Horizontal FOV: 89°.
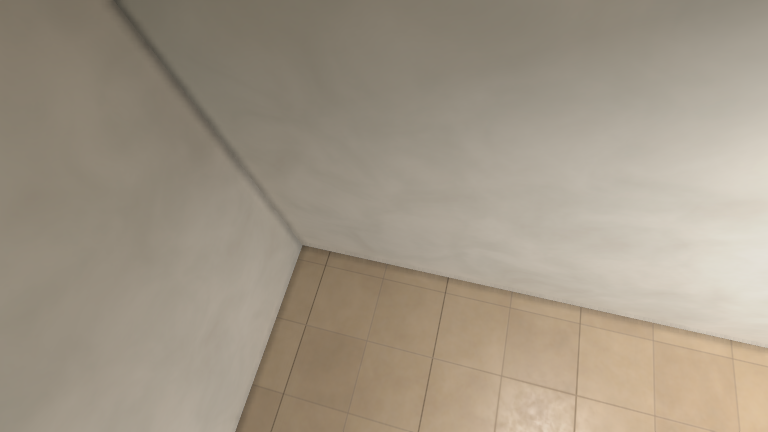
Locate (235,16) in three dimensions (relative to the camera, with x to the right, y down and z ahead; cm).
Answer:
(-36.8, -49.4, 96.4)

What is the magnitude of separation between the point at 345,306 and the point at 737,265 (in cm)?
189.4

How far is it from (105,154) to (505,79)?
1087 millimetres

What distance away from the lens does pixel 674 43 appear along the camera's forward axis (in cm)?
74.6

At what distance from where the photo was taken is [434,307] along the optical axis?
240.8 centimetres

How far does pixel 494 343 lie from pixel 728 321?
45.30 inches

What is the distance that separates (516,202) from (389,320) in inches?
50.16

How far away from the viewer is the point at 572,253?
1700 millimetres

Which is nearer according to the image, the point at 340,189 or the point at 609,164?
the point at 609,164

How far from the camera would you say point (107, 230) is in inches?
44.79

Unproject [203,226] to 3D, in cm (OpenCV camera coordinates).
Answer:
(-72.8, 4.2, 157.0)

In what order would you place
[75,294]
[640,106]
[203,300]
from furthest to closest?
[203,300]
[75,294]
[640,106]

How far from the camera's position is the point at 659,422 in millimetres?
2057

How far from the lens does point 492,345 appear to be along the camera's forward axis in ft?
7.504

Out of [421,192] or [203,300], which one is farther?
[203,300]

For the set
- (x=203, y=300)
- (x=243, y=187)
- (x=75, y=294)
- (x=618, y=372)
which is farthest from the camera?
(x=618, y=372)

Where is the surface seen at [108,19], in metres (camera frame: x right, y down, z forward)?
(-0.720, -0.513, 1.017)

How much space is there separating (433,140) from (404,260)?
128.3 centimetres

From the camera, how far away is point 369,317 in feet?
7.926

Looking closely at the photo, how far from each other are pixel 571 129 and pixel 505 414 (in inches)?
68.08

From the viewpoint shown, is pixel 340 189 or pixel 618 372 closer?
pixel 340 189

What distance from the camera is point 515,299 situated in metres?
2.387

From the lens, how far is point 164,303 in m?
1.434
